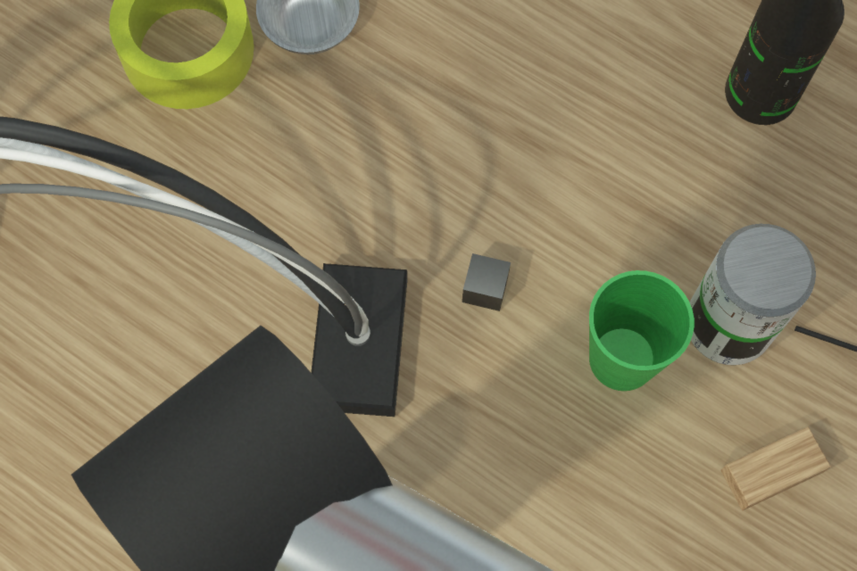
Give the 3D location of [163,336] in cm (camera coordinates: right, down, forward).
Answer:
(-19.6, 3.8, 101.0)

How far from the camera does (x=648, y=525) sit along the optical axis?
37.98 inches

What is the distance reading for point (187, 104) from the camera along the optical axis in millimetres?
1066

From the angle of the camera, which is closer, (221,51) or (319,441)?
(319,441)

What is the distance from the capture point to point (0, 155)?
79.3cm

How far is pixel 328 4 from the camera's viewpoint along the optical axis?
110.0cm

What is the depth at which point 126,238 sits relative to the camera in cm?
103.6

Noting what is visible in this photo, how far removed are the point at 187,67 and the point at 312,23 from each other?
118 mm

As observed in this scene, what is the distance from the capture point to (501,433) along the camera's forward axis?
987mm

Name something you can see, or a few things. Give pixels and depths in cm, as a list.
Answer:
- cup (637,328): 100.3 cm

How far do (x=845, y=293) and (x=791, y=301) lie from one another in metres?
0.152

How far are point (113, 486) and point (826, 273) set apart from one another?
69.3cm

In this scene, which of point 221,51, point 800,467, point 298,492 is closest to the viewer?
point 298,492

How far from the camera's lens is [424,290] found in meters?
1.023

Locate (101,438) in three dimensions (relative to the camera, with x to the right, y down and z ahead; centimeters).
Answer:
(-23.7, 11.1, 98.4)

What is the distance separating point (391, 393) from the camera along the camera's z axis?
3.181 ft

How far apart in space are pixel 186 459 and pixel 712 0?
0.765 meters

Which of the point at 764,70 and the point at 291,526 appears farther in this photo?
the point at 764,70
